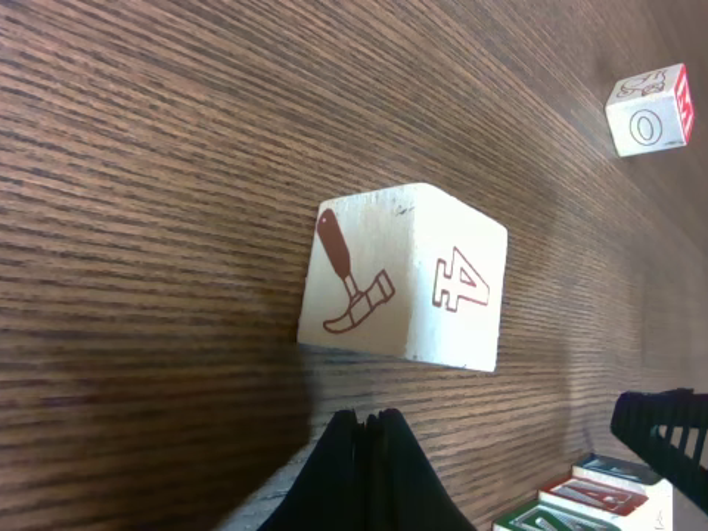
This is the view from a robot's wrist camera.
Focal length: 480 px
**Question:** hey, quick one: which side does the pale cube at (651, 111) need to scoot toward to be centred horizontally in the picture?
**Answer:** Left.

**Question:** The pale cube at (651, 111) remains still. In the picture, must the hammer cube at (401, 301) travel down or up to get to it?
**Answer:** Up.

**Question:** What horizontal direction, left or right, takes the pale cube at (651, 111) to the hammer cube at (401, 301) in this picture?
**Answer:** Left.

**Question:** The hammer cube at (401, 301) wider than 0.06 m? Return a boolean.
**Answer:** False

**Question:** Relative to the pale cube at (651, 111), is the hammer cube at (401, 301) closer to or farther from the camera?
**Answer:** Closer.

